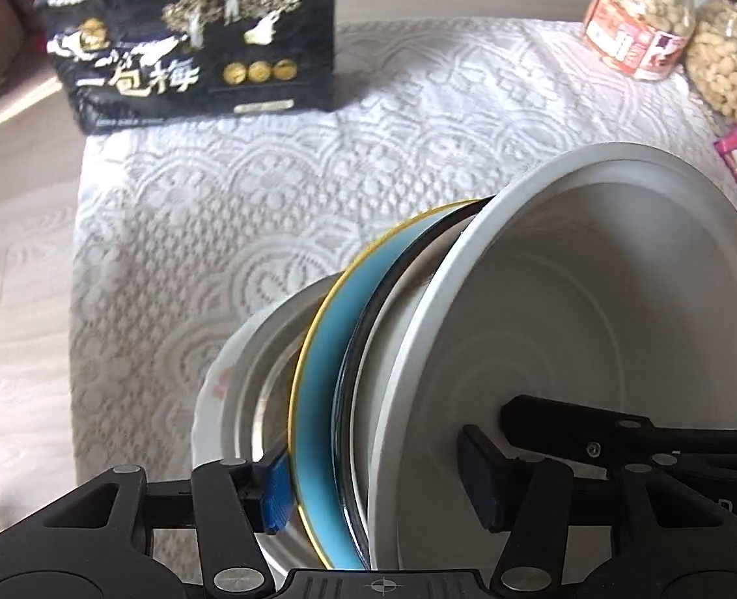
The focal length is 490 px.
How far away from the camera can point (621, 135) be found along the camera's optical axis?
41.8cm

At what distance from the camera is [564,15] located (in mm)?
1227

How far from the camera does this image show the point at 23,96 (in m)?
0.983

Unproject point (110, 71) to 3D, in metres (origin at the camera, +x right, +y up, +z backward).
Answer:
(-0.208, 0.185, -0.321)

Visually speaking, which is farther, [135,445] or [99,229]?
[99,229]

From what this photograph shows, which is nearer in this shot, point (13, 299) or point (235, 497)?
point (235, 497)

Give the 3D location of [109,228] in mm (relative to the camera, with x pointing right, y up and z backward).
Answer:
(-203, 57, -342)

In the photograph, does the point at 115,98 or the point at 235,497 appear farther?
the point at 115,98

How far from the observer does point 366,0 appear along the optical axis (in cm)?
115.2

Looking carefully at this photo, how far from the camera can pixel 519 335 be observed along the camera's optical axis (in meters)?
0.149

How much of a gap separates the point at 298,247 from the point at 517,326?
0.737 ft

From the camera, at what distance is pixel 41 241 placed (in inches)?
31.73

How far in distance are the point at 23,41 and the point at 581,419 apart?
5.591 feet

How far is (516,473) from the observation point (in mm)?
98

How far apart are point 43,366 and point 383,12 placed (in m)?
1.142

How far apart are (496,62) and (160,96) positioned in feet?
1.072

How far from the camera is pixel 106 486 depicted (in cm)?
8.1

